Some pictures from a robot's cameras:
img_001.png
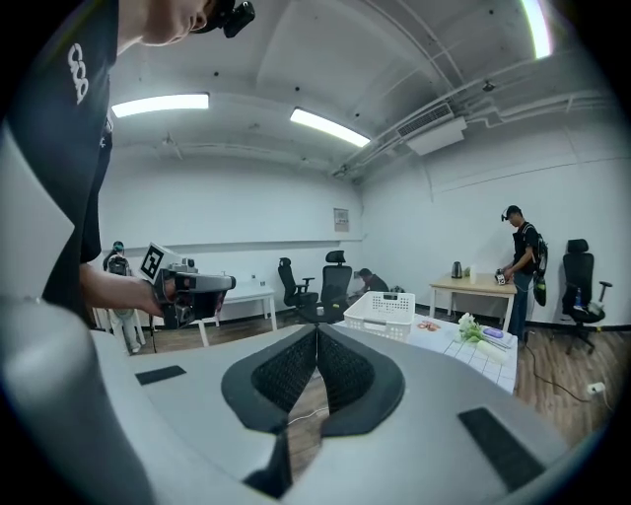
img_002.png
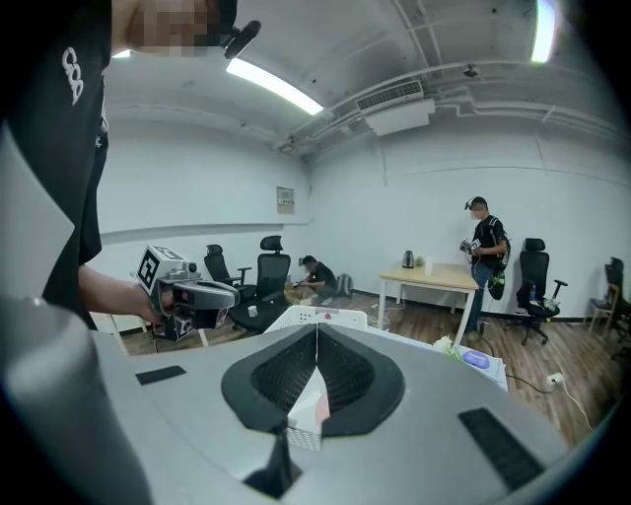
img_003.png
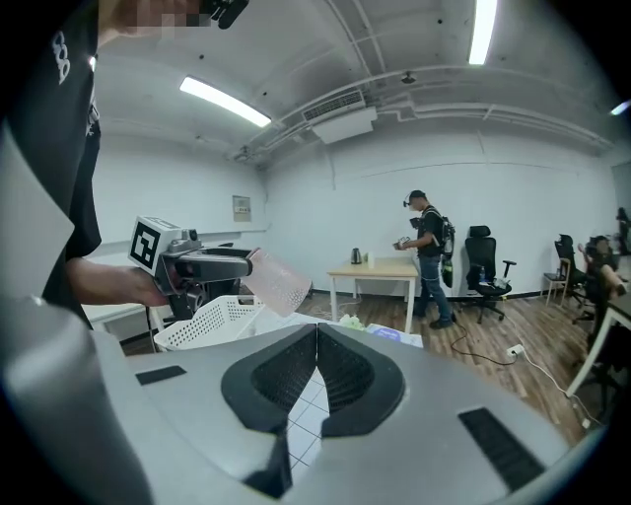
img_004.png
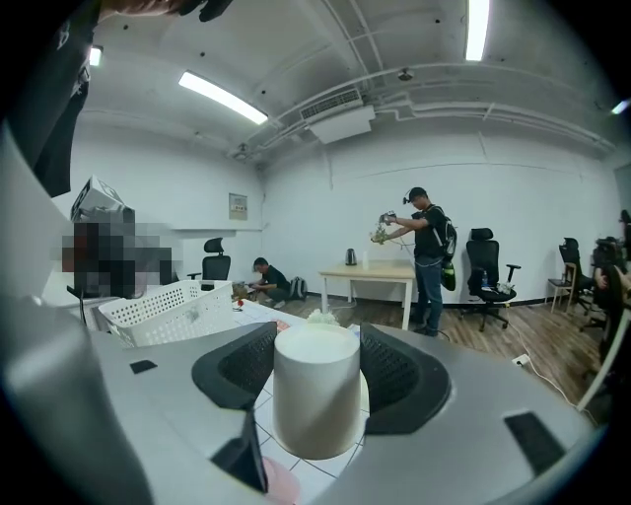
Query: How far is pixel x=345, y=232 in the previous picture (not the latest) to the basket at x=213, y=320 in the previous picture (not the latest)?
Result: 7.9 feet or so.
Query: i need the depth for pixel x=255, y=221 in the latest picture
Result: Around 10.7 feet.
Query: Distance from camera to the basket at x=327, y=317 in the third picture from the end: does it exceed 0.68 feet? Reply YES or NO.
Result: YES
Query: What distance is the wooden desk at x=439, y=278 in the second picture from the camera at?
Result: 4.2 feet or so.
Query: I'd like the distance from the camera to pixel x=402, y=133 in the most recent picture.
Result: About 6.1 feet from the camera.
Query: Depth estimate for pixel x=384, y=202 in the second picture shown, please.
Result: That's 7.7 feet.
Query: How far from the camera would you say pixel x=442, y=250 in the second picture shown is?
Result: Maybe 6.1 feet.
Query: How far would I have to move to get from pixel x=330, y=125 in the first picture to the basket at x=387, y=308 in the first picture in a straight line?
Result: About 7.0 feet apart.
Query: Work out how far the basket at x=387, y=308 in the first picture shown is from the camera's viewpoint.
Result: Depth: 2.5 feet.
